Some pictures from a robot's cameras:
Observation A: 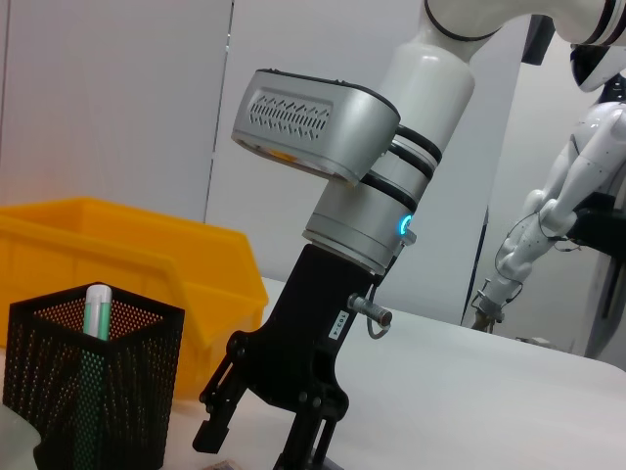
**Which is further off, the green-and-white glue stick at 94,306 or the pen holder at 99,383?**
green-and-white glue stick

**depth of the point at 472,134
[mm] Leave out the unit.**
804

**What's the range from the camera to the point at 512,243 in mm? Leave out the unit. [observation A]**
2020

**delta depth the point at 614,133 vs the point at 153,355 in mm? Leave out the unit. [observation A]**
1379

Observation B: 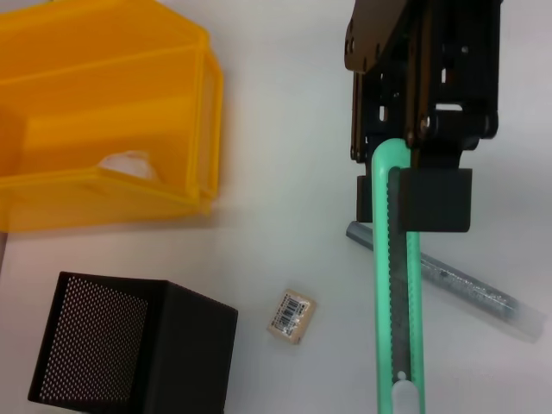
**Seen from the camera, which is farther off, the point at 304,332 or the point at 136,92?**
point at 136,92

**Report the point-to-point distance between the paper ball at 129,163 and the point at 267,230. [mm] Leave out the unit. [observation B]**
116

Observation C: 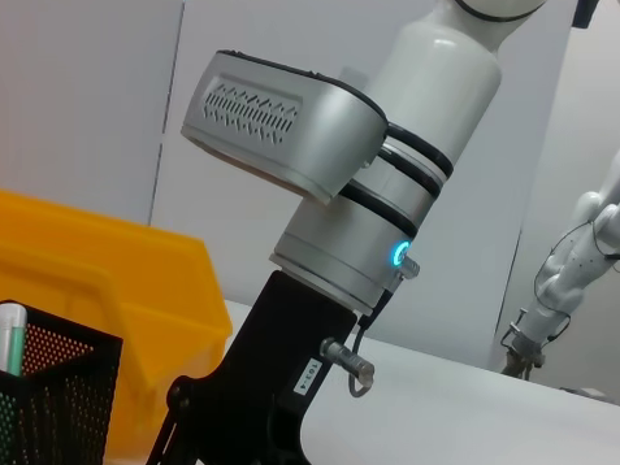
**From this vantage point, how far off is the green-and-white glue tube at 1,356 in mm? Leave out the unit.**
371

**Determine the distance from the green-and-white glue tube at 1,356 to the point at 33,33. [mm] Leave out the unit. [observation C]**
338

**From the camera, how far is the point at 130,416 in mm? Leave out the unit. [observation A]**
346

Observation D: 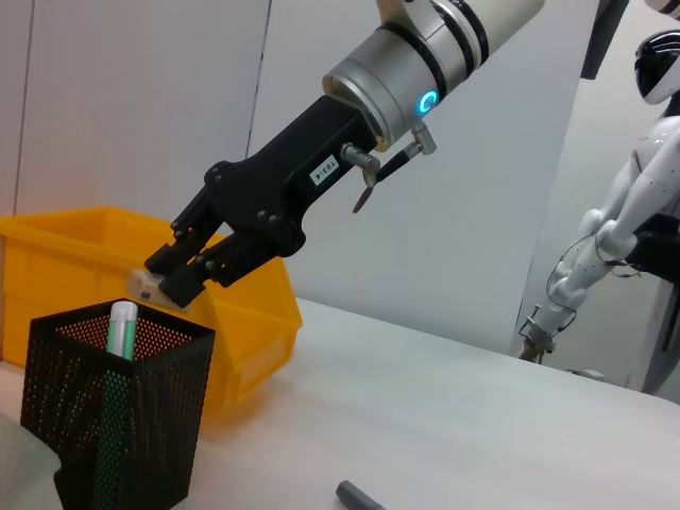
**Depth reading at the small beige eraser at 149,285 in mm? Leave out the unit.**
409

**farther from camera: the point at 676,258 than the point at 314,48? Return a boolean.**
true

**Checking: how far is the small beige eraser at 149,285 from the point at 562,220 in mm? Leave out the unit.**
2312

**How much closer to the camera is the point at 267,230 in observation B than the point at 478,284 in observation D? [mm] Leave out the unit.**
452

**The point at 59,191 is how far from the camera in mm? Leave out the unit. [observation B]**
333

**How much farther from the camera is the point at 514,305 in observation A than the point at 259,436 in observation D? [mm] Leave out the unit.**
1984

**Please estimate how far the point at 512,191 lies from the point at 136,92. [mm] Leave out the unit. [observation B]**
303

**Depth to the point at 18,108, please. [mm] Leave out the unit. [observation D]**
496

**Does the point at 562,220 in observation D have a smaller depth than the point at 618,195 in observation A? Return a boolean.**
false

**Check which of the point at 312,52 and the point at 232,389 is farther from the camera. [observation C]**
point at 312,52

